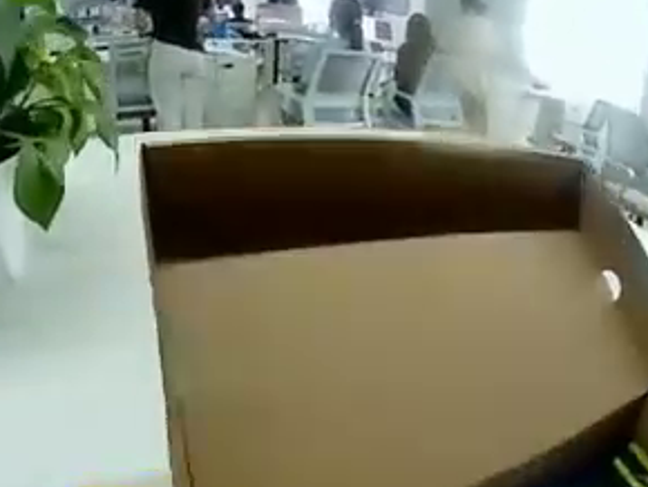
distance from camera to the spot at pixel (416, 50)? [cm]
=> Around 296.0 cm
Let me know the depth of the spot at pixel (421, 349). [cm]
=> Around 23.0 cm
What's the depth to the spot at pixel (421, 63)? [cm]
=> Around 292.5 cm
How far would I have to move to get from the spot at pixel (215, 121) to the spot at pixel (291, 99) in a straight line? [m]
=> Around 0.539 m
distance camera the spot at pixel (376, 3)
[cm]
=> Around 349.1 cm
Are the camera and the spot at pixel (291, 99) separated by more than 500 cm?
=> No
